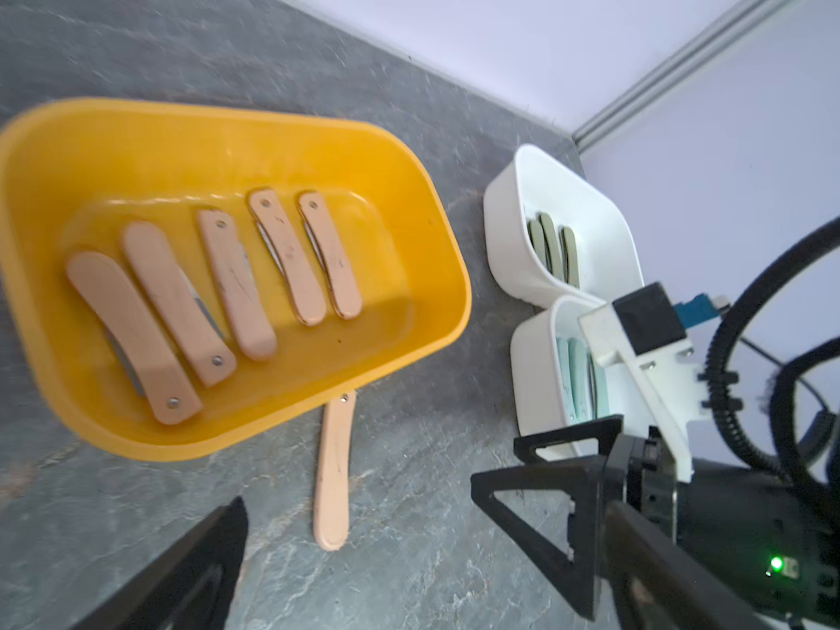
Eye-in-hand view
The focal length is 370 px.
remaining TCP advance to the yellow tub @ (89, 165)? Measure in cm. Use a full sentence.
The remaining forward travel before the fingers are even with the yellow tub @ (89, 165) is 14.1 cm.
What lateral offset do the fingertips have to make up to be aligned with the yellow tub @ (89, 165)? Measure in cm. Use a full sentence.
The lateral move that lines the hand up with the yellow tub @ (89, 165) is 16.8 cm to the left.
